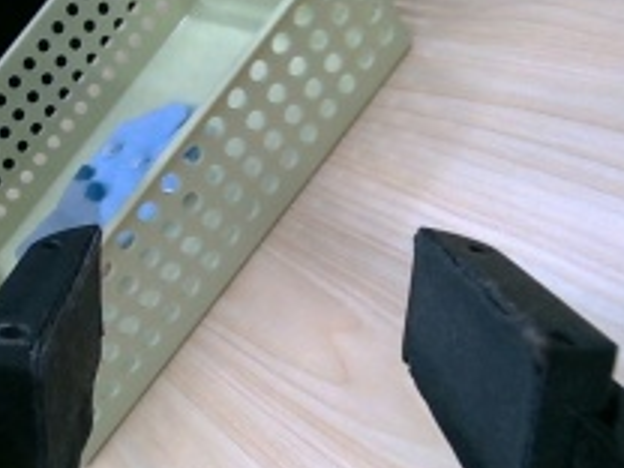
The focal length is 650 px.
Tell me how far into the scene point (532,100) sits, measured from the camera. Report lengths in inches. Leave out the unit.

11.4

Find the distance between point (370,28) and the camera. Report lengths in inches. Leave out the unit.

12.2

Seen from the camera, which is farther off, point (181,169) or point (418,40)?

point (418,40)

